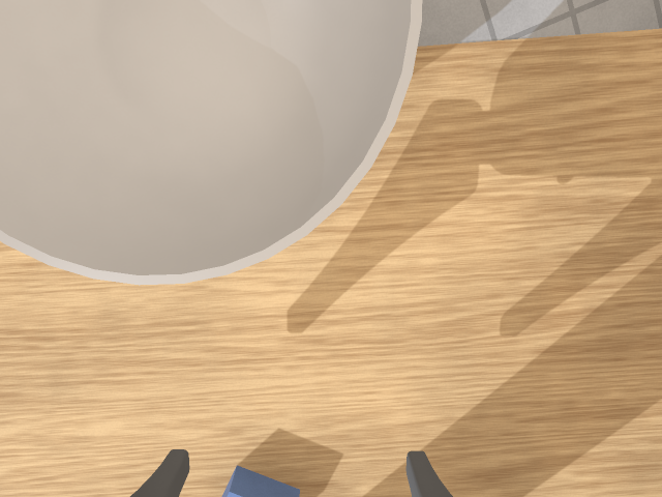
How far is point [629, 153] from me, looking through this camera?
Approx. 0.179 meters
I want to know how far point [179, 146] is from the camera.
Approx. 0.172 meters
What's the z-distance of the bowl at [189, 126] from the camera?
Approx. 0.172 meters
What's the distance between the bowl at [189, 126] and point [193, 481]?
Approx. 0.162 meters
Distance of point [193, 481] from camera < 0.1 meters?
No
